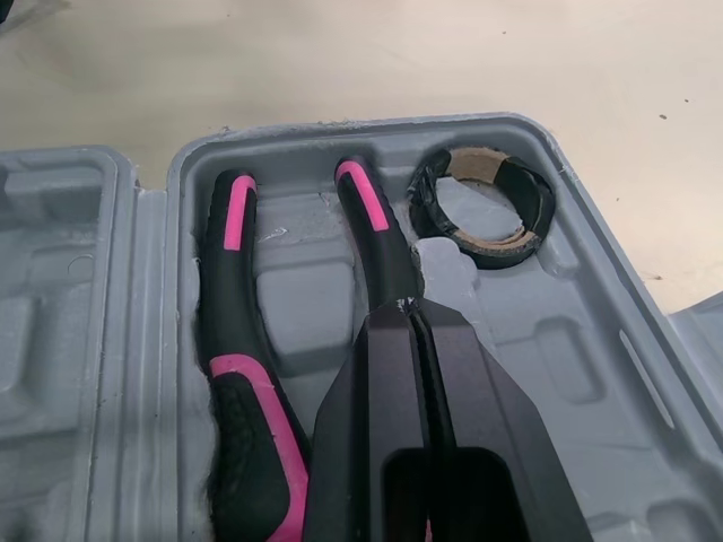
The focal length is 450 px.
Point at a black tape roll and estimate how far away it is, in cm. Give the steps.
Pixel: (480, 164)
Endpoints: (416, 170), (544, 237)
Span in pixels = sqrt((544 - 416)**2 + (237 - 170)**2) = 144 px
Real span ~ 4.4 cm
Distance = focal length * real span / span in pixels = 450 * 4.4 / 144 = 13.8 cm
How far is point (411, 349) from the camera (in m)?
0.072
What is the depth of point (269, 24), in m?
0.193
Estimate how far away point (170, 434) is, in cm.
9.3
